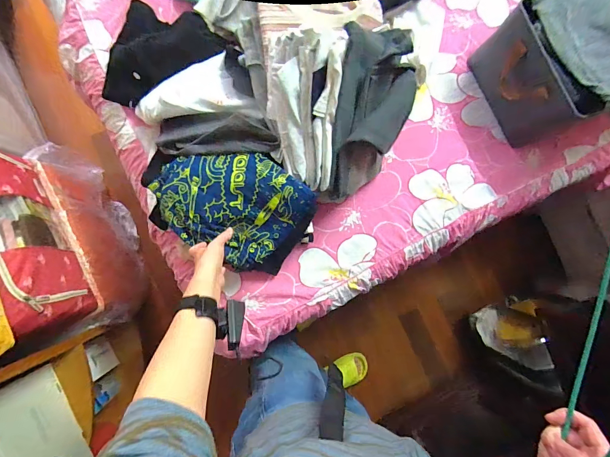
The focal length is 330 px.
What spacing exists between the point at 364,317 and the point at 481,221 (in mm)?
693

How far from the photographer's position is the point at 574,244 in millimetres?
1130

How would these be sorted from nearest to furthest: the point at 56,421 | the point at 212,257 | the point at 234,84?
the point at 212,257, the point at 234,84, the point at 56,421

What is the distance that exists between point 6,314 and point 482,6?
1286 millimetres

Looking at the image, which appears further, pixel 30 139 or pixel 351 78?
pixel 30 139

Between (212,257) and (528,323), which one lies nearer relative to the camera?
(212,257)

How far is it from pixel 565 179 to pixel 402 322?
776 mm

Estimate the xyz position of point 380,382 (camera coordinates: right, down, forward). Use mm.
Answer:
(310, 632, 1353)

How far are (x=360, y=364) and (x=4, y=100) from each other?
5.238 feet

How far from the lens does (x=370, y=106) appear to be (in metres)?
0.605

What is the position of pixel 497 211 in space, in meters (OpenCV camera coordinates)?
(0.482, -0.042, 0.824)

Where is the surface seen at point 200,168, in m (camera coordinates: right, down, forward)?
(-0.198, -0.114, 0.613)

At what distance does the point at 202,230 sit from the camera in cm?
64.2

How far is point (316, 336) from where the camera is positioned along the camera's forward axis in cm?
132.8

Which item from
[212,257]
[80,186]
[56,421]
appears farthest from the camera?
[80,186]

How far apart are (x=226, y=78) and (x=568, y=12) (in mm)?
683

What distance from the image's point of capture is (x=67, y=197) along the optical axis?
0.973 metres

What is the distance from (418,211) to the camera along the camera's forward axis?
79.7 cm

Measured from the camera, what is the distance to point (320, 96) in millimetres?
562

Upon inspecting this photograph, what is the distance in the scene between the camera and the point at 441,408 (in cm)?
131.8

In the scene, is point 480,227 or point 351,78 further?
point 480,227

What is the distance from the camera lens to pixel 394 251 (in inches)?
31.08

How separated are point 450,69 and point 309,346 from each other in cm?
106.9
